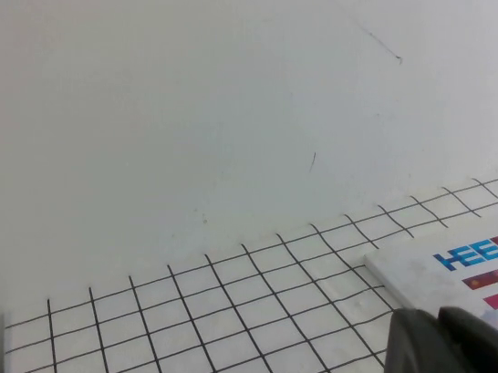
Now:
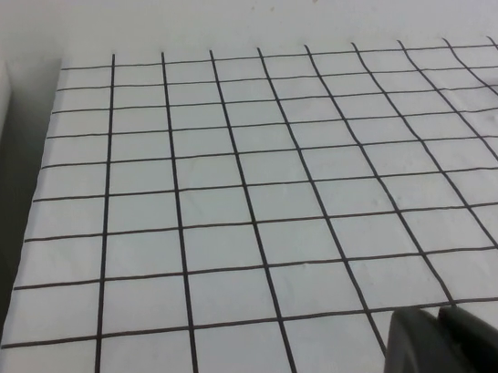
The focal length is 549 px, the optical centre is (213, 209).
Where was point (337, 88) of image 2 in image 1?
[238, 296]
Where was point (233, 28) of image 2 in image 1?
[144, 257]
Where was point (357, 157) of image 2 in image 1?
[261, 369]
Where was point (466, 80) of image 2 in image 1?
[335, 266]
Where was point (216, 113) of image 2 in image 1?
[145, 347]
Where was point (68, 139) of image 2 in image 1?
out of view
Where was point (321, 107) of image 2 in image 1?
[227, 320]
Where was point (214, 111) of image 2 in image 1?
[143, 346]
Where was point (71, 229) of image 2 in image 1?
out of view
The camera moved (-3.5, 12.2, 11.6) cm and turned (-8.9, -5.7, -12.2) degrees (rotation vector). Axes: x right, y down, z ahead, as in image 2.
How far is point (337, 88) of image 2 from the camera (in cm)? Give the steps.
In image 1: (238, 296)
Lens distortion: small
With the camera's turn undone = (238, 296) rotated by (8.9, 5.7, 12.2) degrees = (282, 220)
Parallax in y = 220 - 88 = 132 px
Pixels from centre = 220 - 209 = 11 px
Depth = (focal length * move down - pixels from centre * move ahead) / parallax = (549 * 12.2 - 11 * 11.6) / 132 = (6697.8 - 127.6) / 132 = 6570.2 / 132 = 49.8 cm
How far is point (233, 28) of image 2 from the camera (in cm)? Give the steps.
In image 1: (144, 257)
Lens distortion: small
With the camera's turn undone = (144, 257) rotated by (8.9, 5.7, 12.2) degrees = (199, 162)
Parallax in y = 162 - 28 = 134 px
Pixels from centre = 162 - 209 = -47 px
Depth = (focal length * move down - pixels from centre * move ahead) / parallax = (549 * 12.2 - (-47) * 11.6) / 134 = (6697.8 - (-545.2)) / 134 = 7243 / 134 = 54.1 cm
